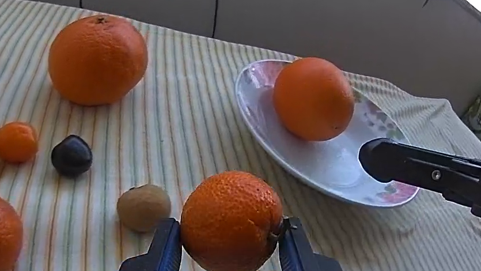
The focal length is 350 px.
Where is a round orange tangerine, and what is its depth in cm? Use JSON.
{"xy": [232, 224], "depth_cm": 10.5}
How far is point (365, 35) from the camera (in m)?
0.645
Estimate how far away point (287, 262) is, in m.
0.101
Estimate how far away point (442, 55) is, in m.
0.703
